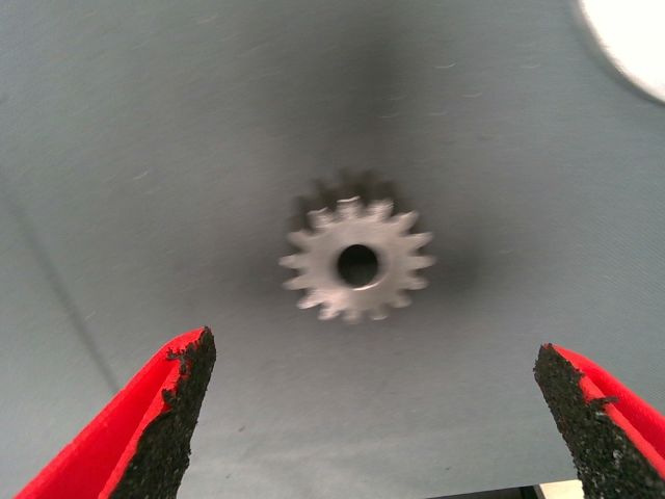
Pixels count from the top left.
- Say the depth of the bright gear seen at column 356, row 260. Report lengths in centimetres.
- 12.0 cm
- How much distance separates the camera from the spot at column 46, row 177 (centimetres)?
- 11.7 cm
- Say how far the bright gear seen at column 356, row 260 is from the spot at column 562, row 424. Report lengths in centimetres.
- 6.5 cm
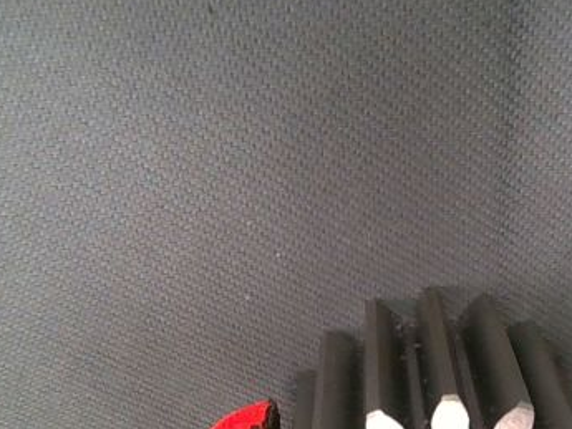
- Say the depth of the spot at column 63, row 322. Report lengths in centimetres.
- 9.9 cm
- How much distance separates the camera from the spot at column 179, row 363 (centimetres)?
- 10.0 cm
- Say how far the spot at column 191, row 307 is from the spot at column 158, row 404. Report lengths in centimetres.
- 2.0 cm
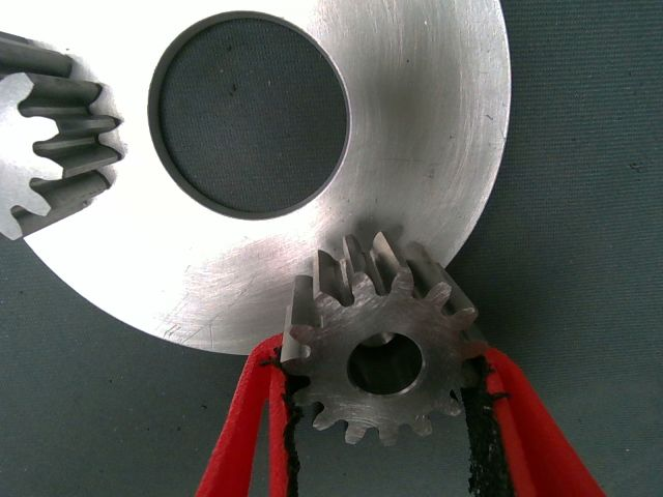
- Say the depth of the round silver plate seen at column 426, row 135. Report lengths in centimetres.
- 11.1 cm
- How much distance separates the camera from the bright silvery planetary gear seen at column 386, row 352 (centimetres)?
- 8.8 cm
- Say how far the bright silvery planetary gear seen at column 386, row 352 is from the round silver plate seen at column 426, row 135. Report lengths in centimetres.
- 6.1 cm
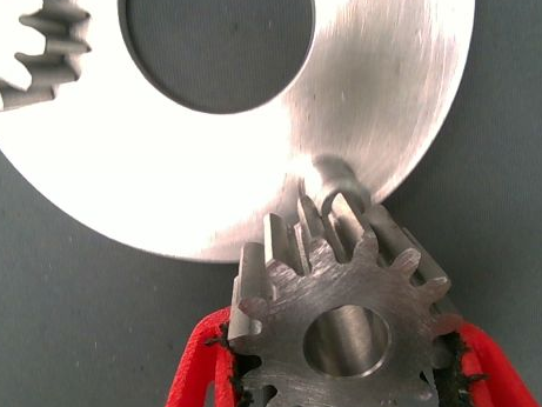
- Say the depth of the planetary gear seen at column 342, row 328. Report lengths in centimetres.
- 8.6 cm
- How much distance separates the camera from the carrier pin seen at column 335, row 178 (centimetres)?
- 12.5 cm
- Say how far the carrier pin seen at column 335, row 178 is from the spot at column 57, row 40. Report lengths in centimetres.
- 7.5 cm
